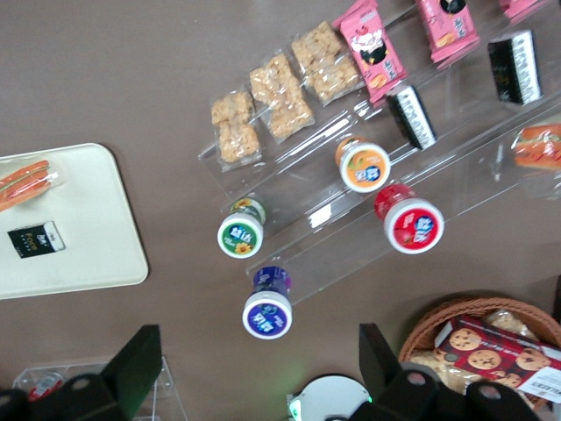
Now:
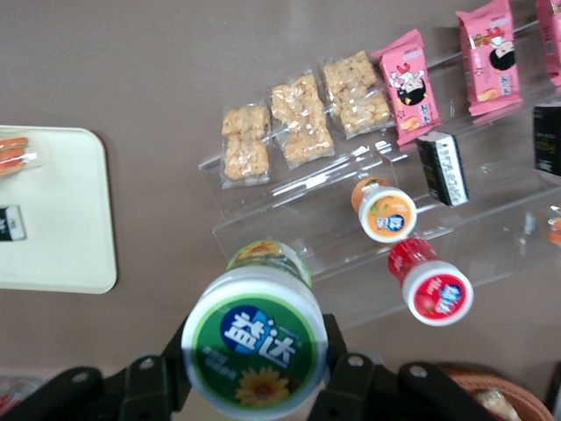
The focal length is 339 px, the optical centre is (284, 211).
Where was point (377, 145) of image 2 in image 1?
[356, 105]
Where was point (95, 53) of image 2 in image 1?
[87, 73]
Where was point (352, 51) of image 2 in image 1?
[316, 23]
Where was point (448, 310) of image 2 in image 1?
[423, 238]
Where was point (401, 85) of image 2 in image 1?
[362, 47]
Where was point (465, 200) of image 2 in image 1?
[433, 142]
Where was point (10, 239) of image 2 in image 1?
[53, 250]
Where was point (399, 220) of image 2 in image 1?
[375, 170]
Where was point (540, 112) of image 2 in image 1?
[492, 48]
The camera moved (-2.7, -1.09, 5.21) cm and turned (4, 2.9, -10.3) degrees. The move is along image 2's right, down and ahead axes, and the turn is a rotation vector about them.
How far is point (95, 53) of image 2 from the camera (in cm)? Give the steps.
Same point in image 1: (87, 73)
Lens distortion: small
Corrected for the turn = (87, 73) rotated by (-4, -2.9, 10.3) degrees = (96, 62)
Parallax in y = 62 - 53 = 9 px, too small to triangulate
Depth ≈ 47.2 cm
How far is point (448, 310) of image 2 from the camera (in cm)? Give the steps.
Same point in image 1: (423, 238)
Lens distortion: small
Corrected for the turn = (423, 238) rotated by (-4, -2.9, 10.3) degrees = (396, 284)
Parallax in x = 396 - 448 = -52 px
Pixels from centre = 396 - 284 = 112 px
Depth = (focal length * move right - pixels from centre * move ahead) / parallax = (339 * (-2.7) - 112 * 5.21) / (-52) = (-915.3 - 583.52) / (-52) = -1498.82 / (-52) = 28.8 cm
